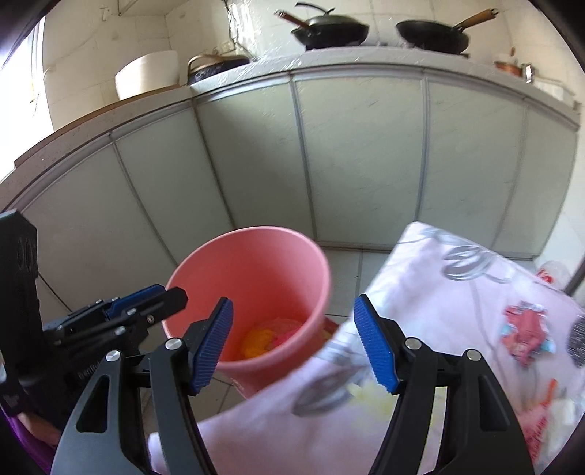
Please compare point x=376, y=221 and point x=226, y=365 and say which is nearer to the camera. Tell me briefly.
Of the two, point x=376, y=221 and point x=226, y=365, the one nearest the camera is point x=226, y=365.
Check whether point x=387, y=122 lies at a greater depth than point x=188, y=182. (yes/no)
no
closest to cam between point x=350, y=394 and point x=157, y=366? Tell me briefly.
Between point x=350, y=394 and point x=157, y=366, the one closer to the camera is point x=157, y=366.
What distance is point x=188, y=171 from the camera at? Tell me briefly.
Point x=188, y=171 has a depth from the camera of 70.8 cm.
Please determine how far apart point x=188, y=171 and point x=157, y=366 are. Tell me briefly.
The 3D distance between point x=188, y=171 and point x=157, y=366 comes to 78.3 cm.
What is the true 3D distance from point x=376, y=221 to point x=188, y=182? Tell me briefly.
The distance separating point x=376, y=221 and point x=188, y=182 is roughly 70.0 cm.
